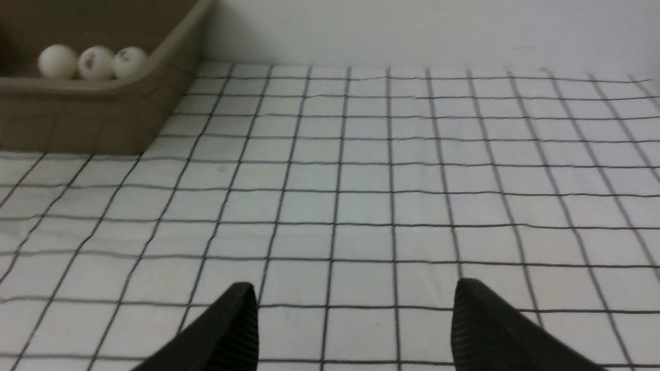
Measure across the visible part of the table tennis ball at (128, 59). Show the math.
Actual size: about 4.2 cm
Opposite edges: (114, 74), (140, 48)
Size in the image = sqrt((140 - 114)^2 + (74 - 48)^2) = 37 px
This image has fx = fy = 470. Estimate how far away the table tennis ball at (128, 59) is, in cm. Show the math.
Distance = focal length * actual size / size in the image = 470 * 4.2 / 37 = 53.4 cm
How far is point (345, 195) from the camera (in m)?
0.46
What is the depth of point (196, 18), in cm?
51.8
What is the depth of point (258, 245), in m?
0.40
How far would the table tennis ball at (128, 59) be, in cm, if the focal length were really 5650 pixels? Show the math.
Distance = focal length * actual size / size in the image = 5650 * 4.2 / 37 = 641.4 cm
